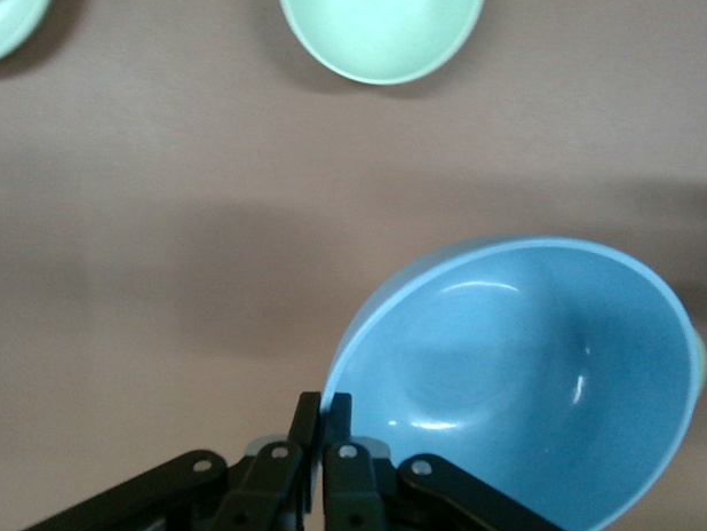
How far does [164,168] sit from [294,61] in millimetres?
136

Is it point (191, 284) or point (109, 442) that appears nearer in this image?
point (191, 284)

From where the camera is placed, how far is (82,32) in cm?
33.2

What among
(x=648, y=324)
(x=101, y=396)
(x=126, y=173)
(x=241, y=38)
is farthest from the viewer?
(x=101, y=396)

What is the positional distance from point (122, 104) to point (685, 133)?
1.522 feet

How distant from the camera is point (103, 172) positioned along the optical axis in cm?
36.0

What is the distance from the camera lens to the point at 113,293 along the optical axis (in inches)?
15.23

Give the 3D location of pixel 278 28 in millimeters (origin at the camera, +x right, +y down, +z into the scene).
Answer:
(-57, -182, 338)

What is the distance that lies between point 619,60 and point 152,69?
0.370 metres

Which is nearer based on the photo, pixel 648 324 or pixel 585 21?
pixel 648 324

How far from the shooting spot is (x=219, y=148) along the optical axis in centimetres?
35.9

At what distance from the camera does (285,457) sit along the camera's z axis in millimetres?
116

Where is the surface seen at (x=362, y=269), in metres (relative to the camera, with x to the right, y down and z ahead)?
(0.008, 0.004, 0.392)

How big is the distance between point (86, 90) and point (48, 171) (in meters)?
0.073

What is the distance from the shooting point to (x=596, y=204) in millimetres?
386

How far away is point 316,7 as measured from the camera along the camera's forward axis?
1.032 ft

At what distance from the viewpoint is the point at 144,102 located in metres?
0.347

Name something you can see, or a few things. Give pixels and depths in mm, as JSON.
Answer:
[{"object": "blue bowl", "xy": [532, 377], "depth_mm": 191}]
